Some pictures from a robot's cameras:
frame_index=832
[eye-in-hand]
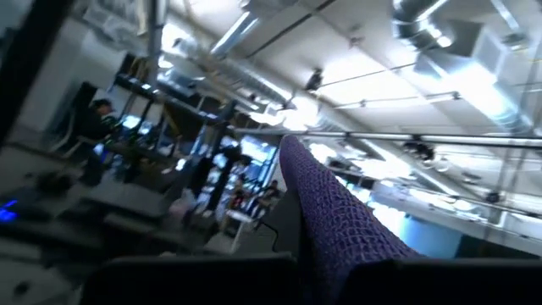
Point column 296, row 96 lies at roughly 483 centimetres from the camera.
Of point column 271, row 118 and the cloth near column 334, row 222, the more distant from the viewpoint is point column 271, row 118.
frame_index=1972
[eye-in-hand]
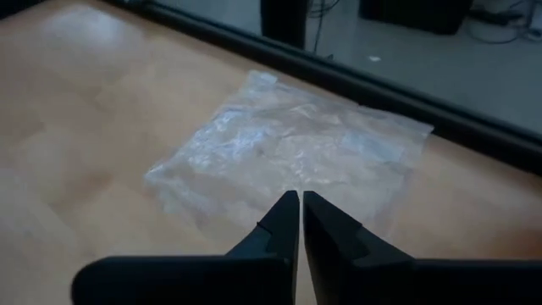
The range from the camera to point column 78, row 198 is 20 centimetres.
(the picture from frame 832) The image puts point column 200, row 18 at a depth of 391 centimetres.
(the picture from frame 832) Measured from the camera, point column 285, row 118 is 541 centimetres away.
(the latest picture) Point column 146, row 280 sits 3 centimetres from the camera.
